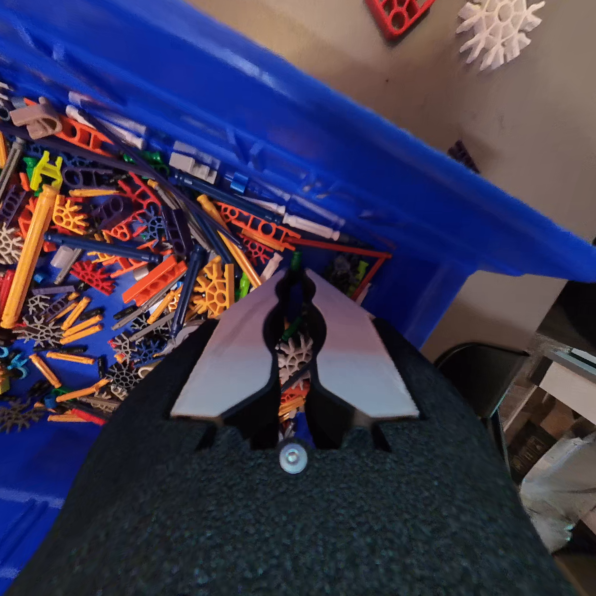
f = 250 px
Prompt: Depth ordering question: pixel <119, 71> in front of pixel <36, 131> relative to the camera? Reply YES or NO.
Response: YES.

Prompt: Work out how far pixel <210, 442> is from pixel <119, 71>. Round it. Tell me briefly.
Response: distance from pixel <210, 442> to pixel <119, 71> is roughly 9 cm

Prompt: In terms of distance from the camera, by what margin does pixel <487, 267> exceed pixel <210, 442>? Round it. Tell me briefly.
Response: The extra depth of pixel <487, 267> over pixel <210, 442> is 3 cm.

Prompt: From the camera's point of view, is pixel <20, 106> or pixel <22, 443> farther away? Use a full sentence.
Response: Between pixel <22, 443> and pixel <20, 106>, the one lying at greater depth is pixel <22, 443>.

Prompt: how far apart pixel <487, 267> and pixel <22, 443>
Round it. Tell me briefly.
Response: Between pixel <487, 267> and pixel <22, 443>, the distance is 26 cm.

Prompt: What's the camera's distance to pixel <362, 179>? Round it. Tell me briefly.
Response: The picture puts pixel <362, 179> at a depth of 6 cm.

Prompt: How far is it from pixel <20, 106> over to pixel <362, 179>? Round it. Use a full sentence.
Response: The vector from pixel <20, 106> to pixel <362, 179> has a length of 16 cm.

